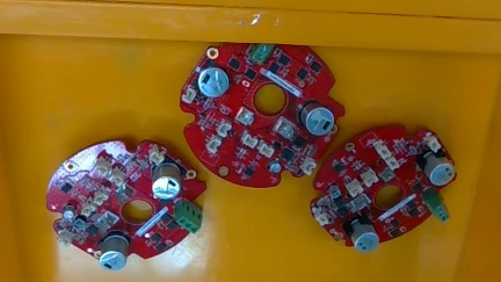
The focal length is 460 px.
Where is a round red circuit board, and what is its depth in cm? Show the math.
Position in the image: (353, 186)
Opposite edges: (311, 212), (450, 158)
Apparent size = sqrt((450 - 311)^2 + (212 - 158)^2) = 149 px
True size: about 8.9 cm
Distance = focal length * true size / apparent size = 460 * 8.9 / 149 = 27.5 cm
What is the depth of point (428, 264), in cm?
32.0
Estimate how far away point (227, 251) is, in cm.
30.5
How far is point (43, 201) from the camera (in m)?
0.29
